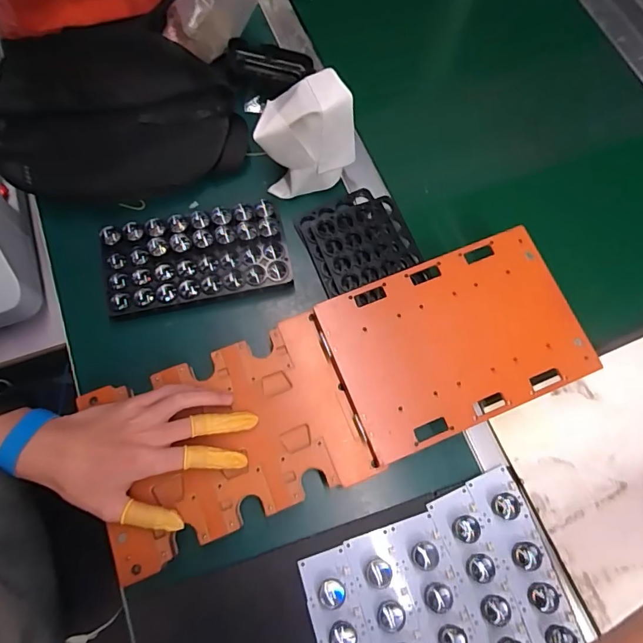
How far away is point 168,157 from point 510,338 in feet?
1.389

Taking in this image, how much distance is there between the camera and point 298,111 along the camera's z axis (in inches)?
17.46

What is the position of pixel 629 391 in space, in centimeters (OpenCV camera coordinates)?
(31.8, 7.3, 47.0)

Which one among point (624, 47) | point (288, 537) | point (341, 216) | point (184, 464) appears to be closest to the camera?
point (184, 464)

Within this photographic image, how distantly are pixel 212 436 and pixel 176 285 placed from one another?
0.169 metres

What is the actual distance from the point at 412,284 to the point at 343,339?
0.088 m

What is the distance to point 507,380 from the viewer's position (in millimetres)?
426

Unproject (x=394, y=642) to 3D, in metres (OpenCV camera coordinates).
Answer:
(0.062, 0.274, 0.389)

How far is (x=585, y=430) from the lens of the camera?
459 mm

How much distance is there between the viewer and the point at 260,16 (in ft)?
2.021

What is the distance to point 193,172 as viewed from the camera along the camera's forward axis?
1.733 ft

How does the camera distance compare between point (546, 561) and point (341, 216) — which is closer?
point (546, 561)

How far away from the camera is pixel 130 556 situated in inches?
15.02

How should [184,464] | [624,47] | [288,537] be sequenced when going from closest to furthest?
1. [184,464]
2. [288,537]
3. [624,47]

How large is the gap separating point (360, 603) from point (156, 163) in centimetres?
50.1

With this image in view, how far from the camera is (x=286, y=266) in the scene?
496mm

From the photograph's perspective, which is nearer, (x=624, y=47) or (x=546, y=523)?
(x=546, y=523)

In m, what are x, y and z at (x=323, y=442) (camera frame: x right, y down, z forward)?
(0.002, 0.112, 0.421)

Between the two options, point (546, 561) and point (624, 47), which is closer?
point (546, 561)

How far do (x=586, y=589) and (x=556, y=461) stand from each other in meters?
0.110

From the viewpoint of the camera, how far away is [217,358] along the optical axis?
0.445 metres

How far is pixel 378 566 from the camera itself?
0.406 meters

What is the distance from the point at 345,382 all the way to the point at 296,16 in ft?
1.810
